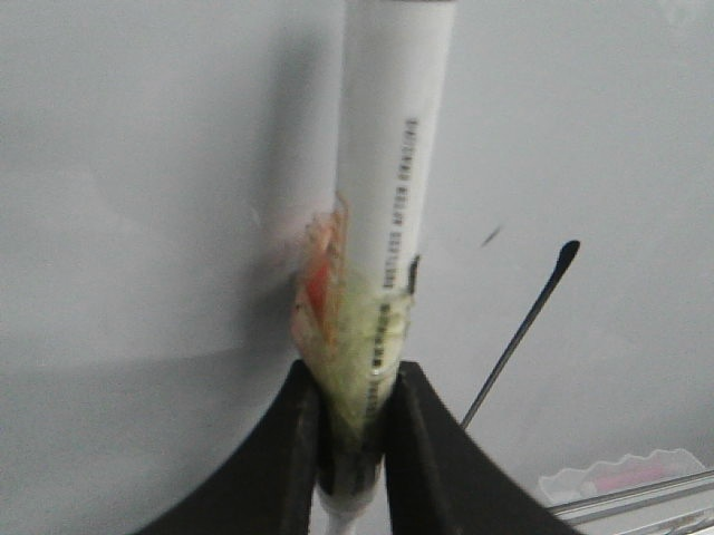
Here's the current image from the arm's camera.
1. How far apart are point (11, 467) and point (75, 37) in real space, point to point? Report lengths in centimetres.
10.0
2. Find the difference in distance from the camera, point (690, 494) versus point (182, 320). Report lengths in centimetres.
21.5
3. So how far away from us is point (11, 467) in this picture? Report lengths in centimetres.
12.4
